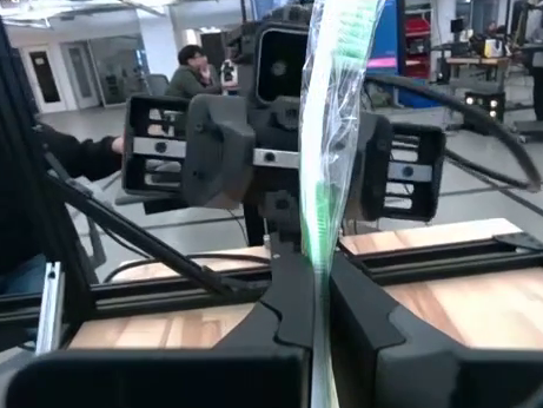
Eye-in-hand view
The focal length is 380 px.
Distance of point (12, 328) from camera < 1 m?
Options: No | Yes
Yes
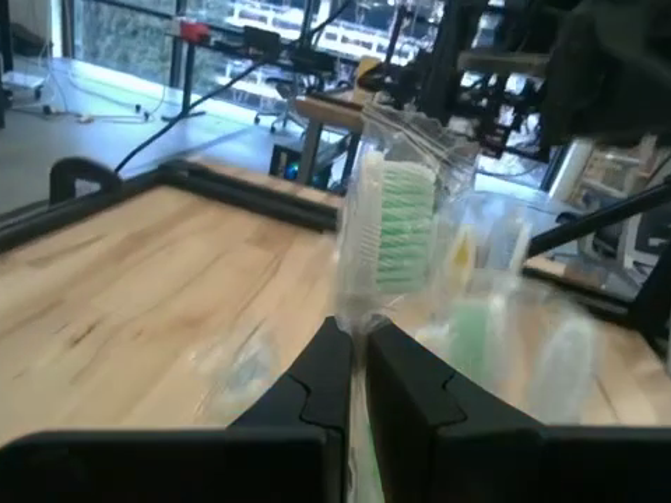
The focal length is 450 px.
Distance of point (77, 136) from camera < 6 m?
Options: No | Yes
Yes
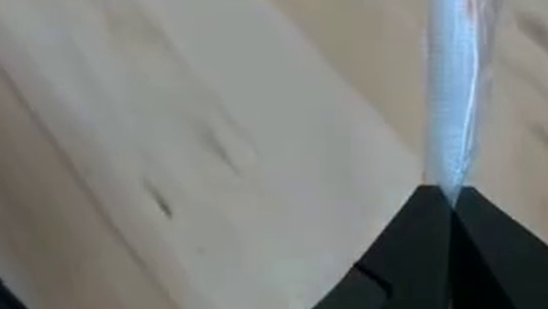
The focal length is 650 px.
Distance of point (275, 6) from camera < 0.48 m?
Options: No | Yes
Yes
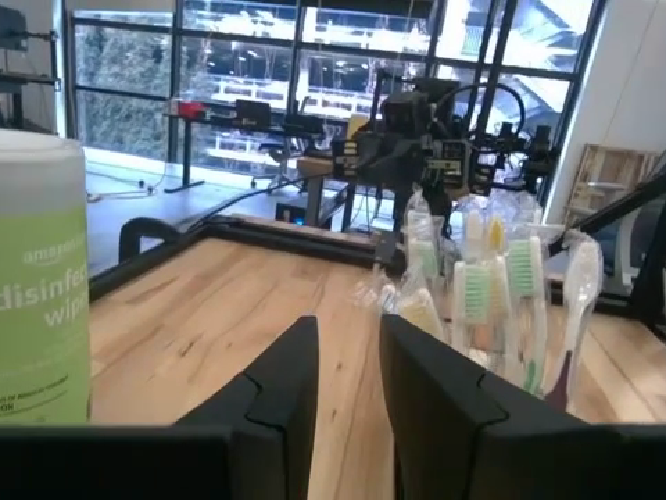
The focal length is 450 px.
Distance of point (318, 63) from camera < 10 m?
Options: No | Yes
Yes
